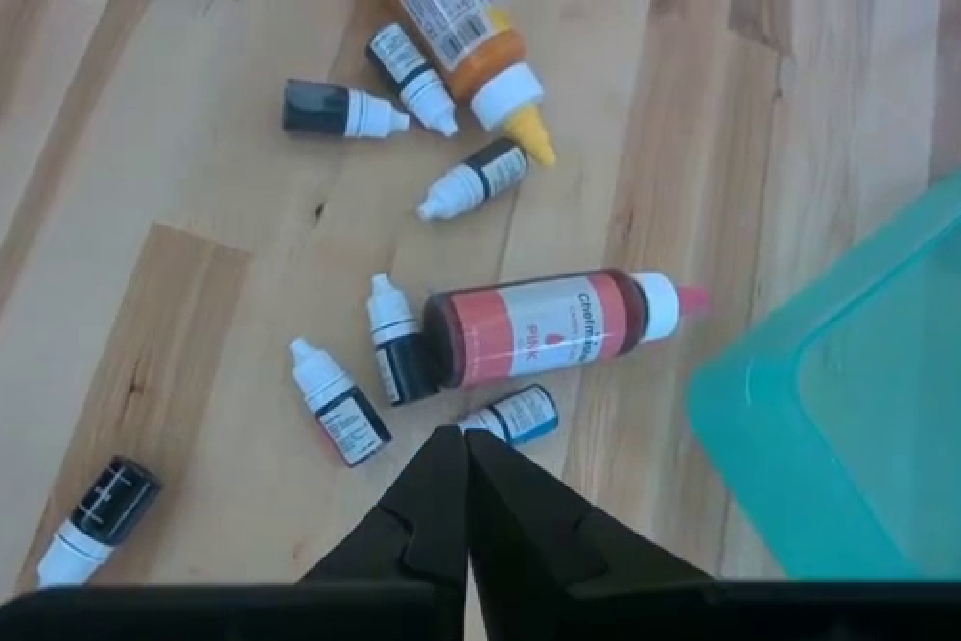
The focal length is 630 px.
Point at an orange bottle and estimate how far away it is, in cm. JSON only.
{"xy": [467, 33], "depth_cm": 23.8}
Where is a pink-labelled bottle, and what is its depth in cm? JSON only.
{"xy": [518, 329], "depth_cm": 21.8}
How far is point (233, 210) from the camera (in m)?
0.236
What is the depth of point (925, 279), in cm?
31.3
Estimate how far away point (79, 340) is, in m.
0.215
